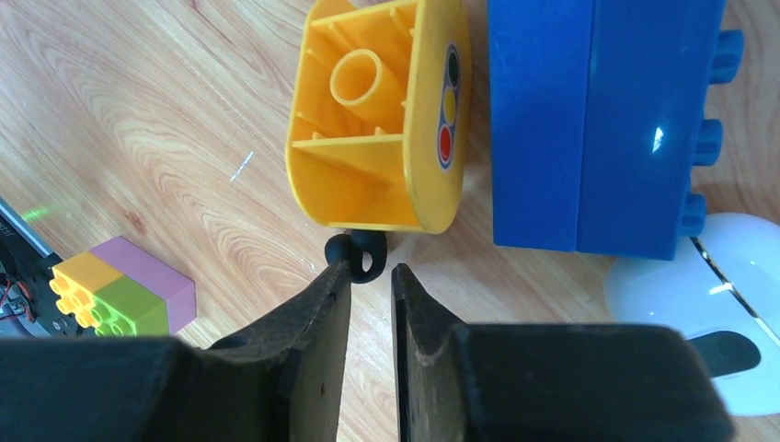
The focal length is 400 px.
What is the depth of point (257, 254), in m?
0.195
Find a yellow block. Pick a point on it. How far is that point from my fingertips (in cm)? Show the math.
Where the fingertips would meet: pixel (370, 266), depth ≈ 14.9 cm
Yellow block: pixel (85, 273), depth ≈ 21.6 cm
Ahead = object depth - fingertip depth = 21.6 - 14.9 = 6.7 cm
Right of the fingertips ≈ -16.1 cm
Down from the fingertips ≈ 1.3 cm
Distance = √(ahead² + right² + down²) = √(6.7² + (-16.1)² + 1.3²) = 17.5 cm
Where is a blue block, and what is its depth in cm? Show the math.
Location: (540, 28)
Edges: (491, 125), (583, 125)
Size in the image = 583 - 491 = 92 px
Actual size ≈ 1.8 cm
Depth = focal length · actual size / size in the image = 400 · 1.8 / 92 = 7.8 cm
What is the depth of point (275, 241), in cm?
18.5
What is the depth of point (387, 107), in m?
0.089
